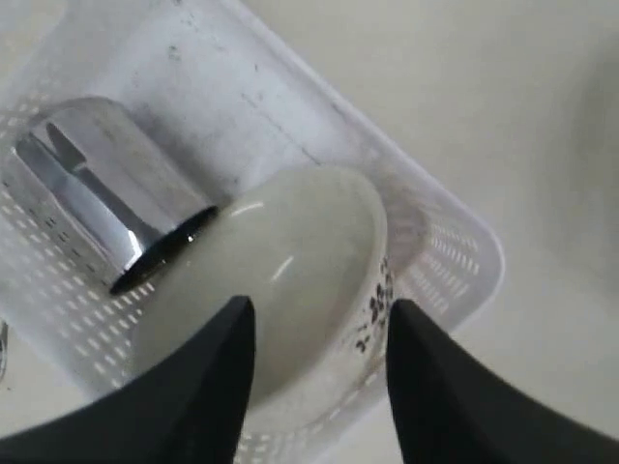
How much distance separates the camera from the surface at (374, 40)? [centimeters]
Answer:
I'd say 24.7 cm.
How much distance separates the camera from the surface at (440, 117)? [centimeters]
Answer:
I'd say 24.4 cm.
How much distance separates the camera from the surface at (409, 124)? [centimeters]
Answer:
I'd say 24.7 cm.
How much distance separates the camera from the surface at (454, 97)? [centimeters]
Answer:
I'd say 24.3 cm.
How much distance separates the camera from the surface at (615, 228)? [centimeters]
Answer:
I'd say 23.6 cm.
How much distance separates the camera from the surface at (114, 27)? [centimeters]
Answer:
I'd say 26.4 cm.
